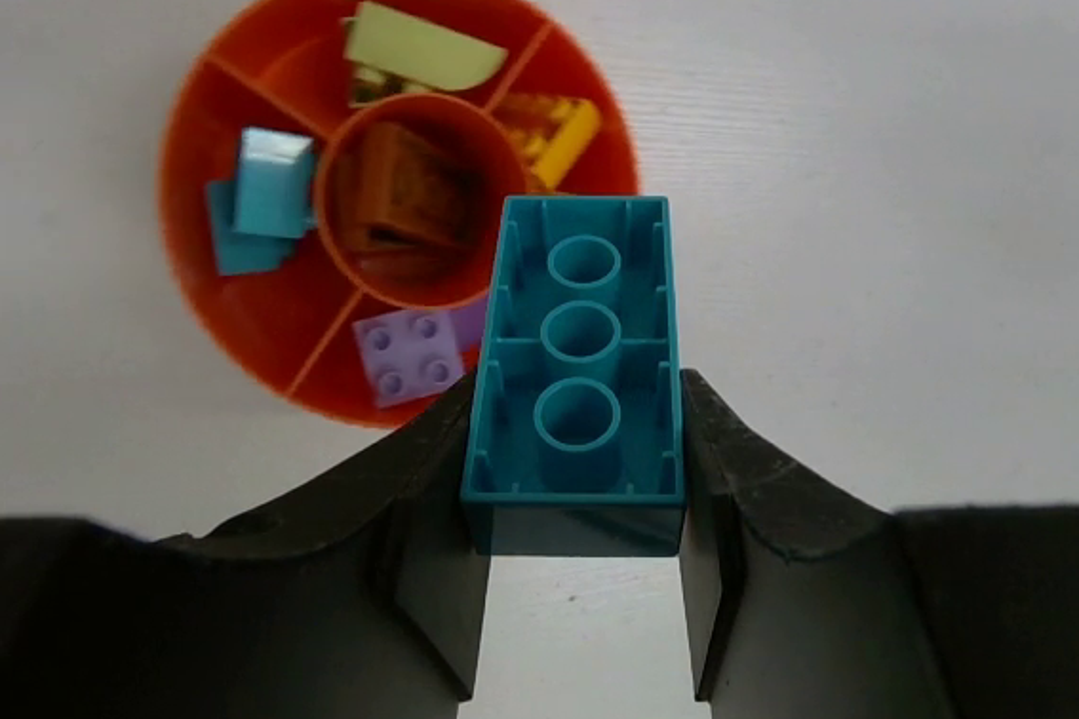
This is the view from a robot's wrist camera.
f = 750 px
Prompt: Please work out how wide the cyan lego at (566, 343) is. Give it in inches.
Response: 1.3

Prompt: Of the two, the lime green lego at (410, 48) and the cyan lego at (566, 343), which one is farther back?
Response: lime green lego

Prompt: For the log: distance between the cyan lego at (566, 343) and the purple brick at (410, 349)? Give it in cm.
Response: 14.2

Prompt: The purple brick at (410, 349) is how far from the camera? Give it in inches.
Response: 10.1

